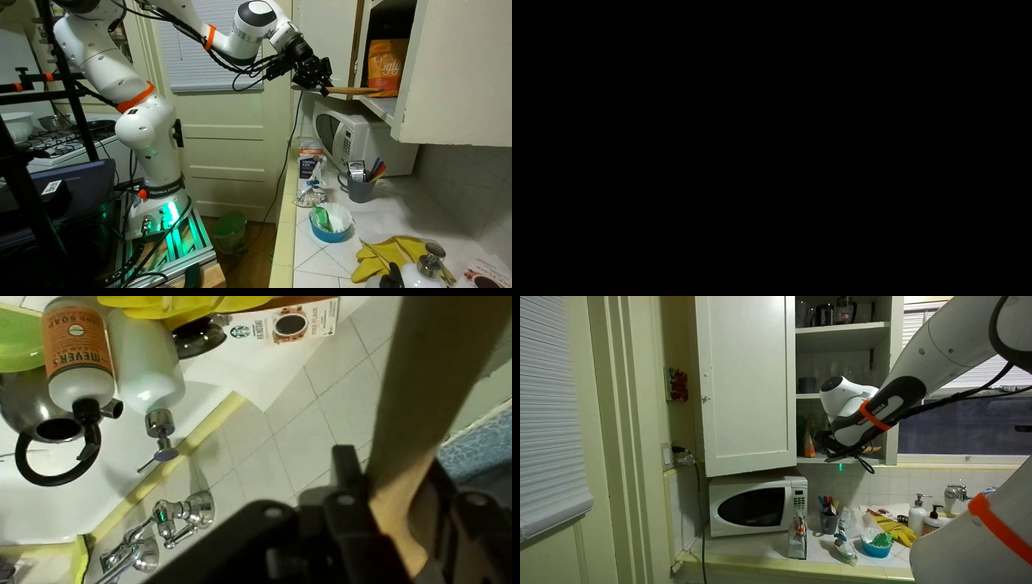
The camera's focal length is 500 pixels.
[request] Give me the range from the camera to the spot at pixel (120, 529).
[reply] 1177 millimeters
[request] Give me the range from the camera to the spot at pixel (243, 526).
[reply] 115 millimeters
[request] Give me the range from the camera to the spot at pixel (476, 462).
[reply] 344 millimeters
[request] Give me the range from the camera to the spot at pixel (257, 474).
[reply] 847 millimeters
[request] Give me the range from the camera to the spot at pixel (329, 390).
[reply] 744 millimeters
